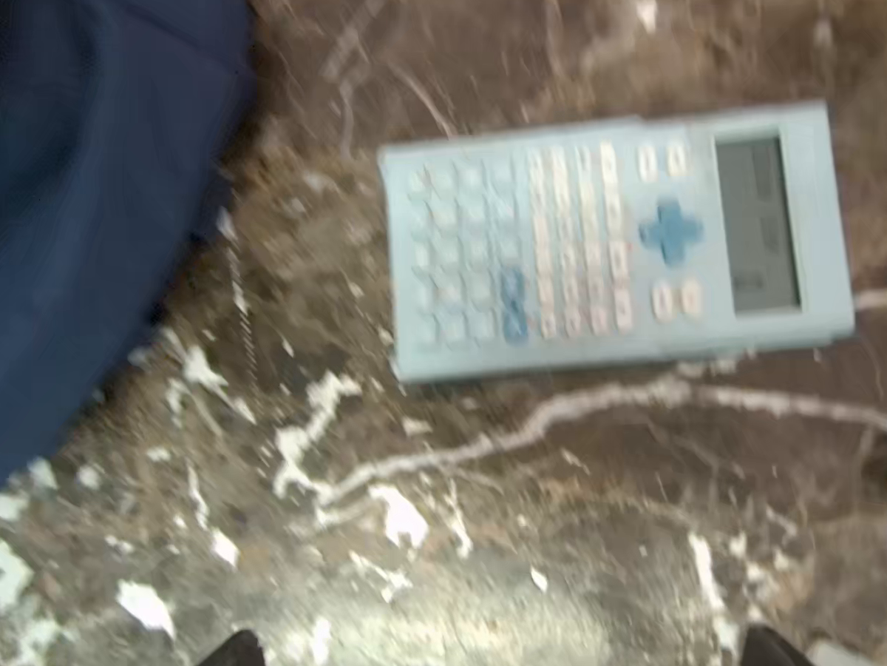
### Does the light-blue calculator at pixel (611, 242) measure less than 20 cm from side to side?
yes

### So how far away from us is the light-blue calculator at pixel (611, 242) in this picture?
I'd estimate 17.6 cm.

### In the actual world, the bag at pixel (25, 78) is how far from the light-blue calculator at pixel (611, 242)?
Approximately 18.0 cm.

